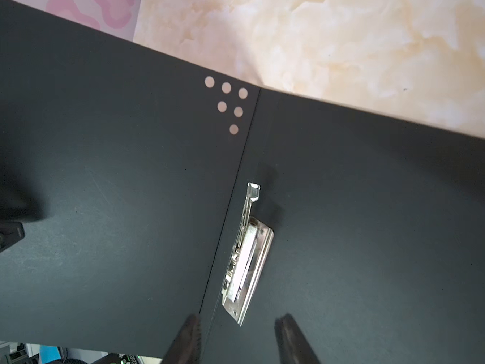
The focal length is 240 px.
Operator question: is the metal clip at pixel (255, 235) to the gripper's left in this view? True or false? False
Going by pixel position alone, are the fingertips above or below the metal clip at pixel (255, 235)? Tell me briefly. In the image, the fingertips are below the metal clip at pixel (255, 235).
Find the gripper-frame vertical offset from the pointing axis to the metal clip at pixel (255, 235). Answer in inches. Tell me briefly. Go 1.9 inches down.
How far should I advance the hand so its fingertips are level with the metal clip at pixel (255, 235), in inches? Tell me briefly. About 4.7 inches, forward only.
